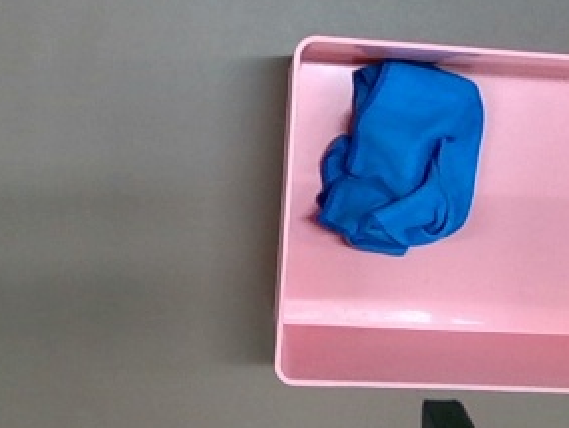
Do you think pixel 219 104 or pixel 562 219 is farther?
pixel 562 219

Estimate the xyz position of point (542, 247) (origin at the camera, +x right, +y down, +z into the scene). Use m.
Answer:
(0.215, 0.027, 0.662)

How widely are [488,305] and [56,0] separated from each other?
1.422ft

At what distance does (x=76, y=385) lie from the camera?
641mm

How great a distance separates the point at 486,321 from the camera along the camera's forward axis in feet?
2.197

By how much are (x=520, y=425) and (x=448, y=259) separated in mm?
159

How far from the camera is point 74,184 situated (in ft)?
2.002

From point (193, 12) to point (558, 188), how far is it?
0.334 metres

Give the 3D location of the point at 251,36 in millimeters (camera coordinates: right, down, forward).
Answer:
(-26, -141, 603)

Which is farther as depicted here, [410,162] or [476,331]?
[476,331]

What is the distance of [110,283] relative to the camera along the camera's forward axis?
62.8cm

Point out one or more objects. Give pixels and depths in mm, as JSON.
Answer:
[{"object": "wad", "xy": [404, 154], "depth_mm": 588}]

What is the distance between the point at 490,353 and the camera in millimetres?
632

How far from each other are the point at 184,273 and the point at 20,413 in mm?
178

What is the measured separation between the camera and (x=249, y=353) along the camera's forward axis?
0.651 meters

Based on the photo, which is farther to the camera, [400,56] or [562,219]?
[562,219]

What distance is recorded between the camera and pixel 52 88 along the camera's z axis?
0.594 meters

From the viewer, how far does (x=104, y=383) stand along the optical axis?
0.643m
